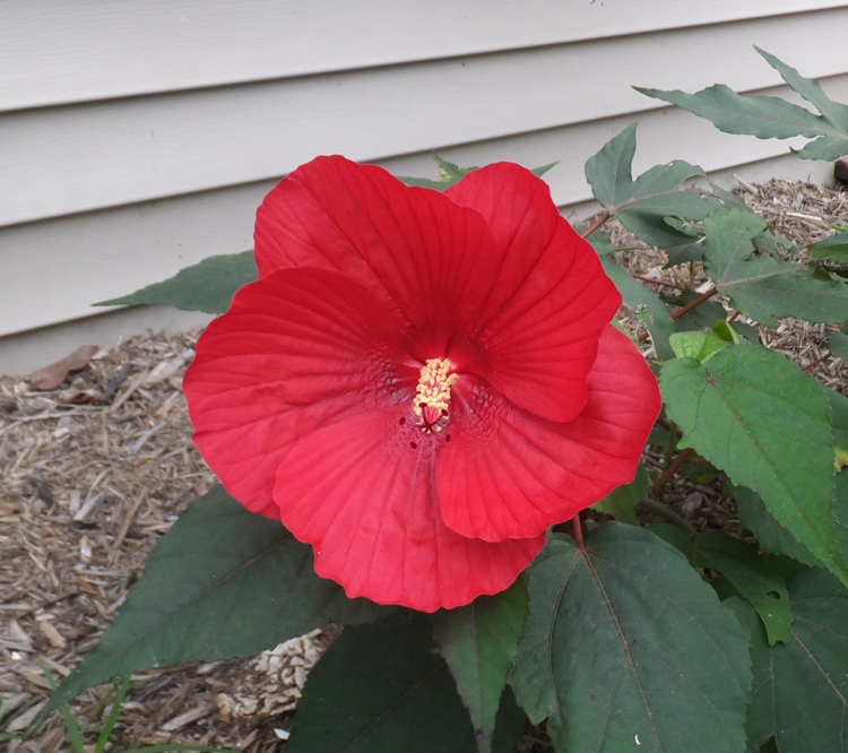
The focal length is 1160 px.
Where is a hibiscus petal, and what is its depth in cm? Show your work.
Position in the image: (386, 517)
Opposite edges: (293, 449), (496, 591)
Size in pixels = sqrt((496 - 293)^2 + (591 - 449)^2) = 248 px
Physical size: about 9.9 cm
Distance from the camera = focal length * physical size / size in pixels = 1160 * 9.9 / 248 = 46.3 cm
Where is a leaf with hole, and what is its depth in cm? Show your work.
Position in the image: (747, 579)
Opposite edges: (703, 531), (790, 625)
Size in pixels = sqrt((790 - 703)^2 + (625 - 531)^2) = 128 px
Physical size: about 6.7 cm
Distance from the camera = focal length * physical size / size in pixels = 1160 * 6.7 / 128 = 60.7 cm
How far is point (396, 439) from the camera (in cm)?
49.5
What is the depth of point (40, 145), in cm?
84.3
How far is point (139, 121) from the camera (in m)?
0.872
